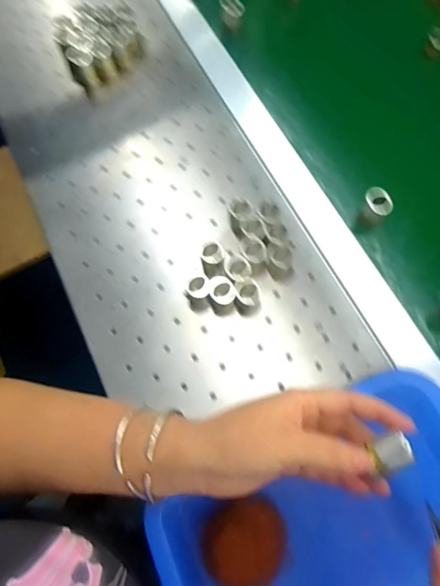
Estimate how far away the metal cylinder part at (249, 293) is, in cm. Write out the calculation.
Opposite edges: (248, 278), (248, 308)
True size ≈ 2.7 cm
Size in pixels = 308 − 278 = 30 px
Focal length ≈ 390 px
Distance from the camera = focal length × true size ÷ size in pixels = 390 × 2.7 ÷ 30 = 35.1 cm
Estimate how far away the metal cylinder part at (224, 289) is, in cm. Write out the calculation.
Opposite edges: (222, 276), (222, 306)
True size ≈ 2.9 cm
Size in pixels = 306 − 276 = 30 px
Distance from the camera = focal length × true size ÷ size in pixels = 390 × 2.9 ÷ 30 = 37.7 cm
